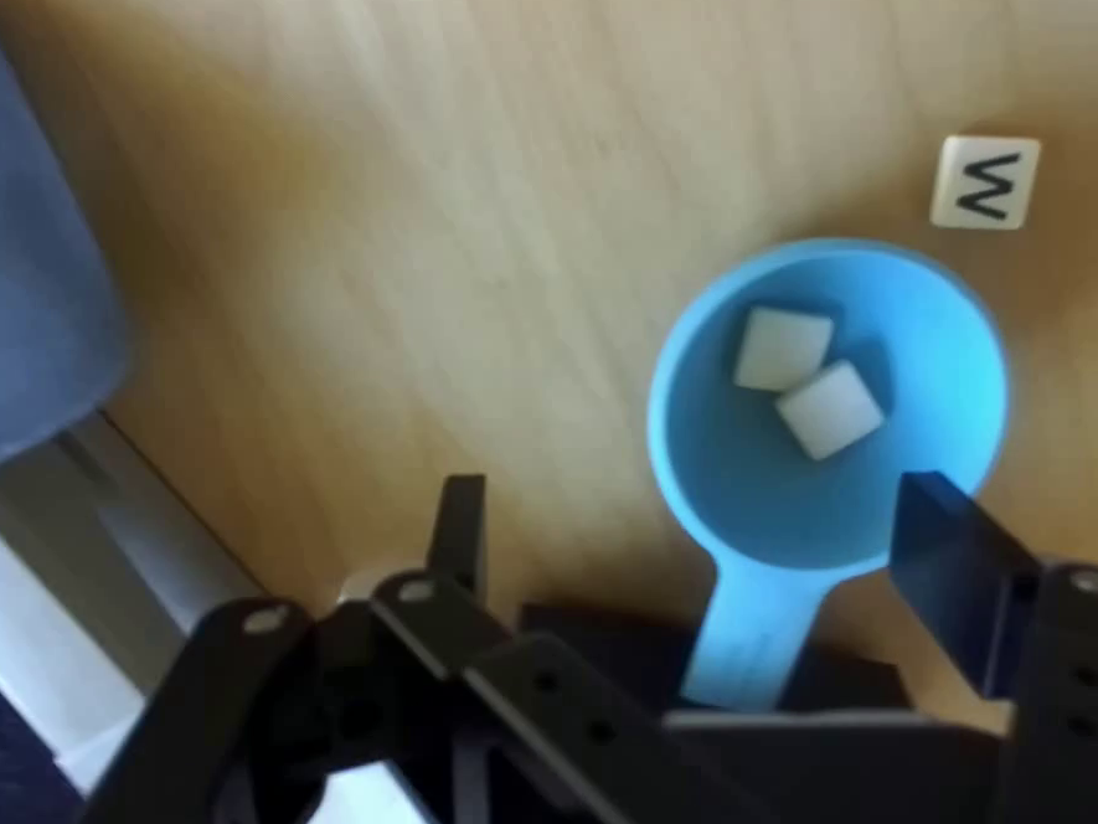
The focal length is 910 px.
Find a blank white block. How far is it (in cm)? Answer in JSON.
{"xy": [834, 415], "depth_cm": 20.5}
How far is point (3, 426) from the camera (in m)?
0.175
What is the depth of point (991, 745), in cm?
9.3
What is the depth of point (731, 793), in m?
0.075
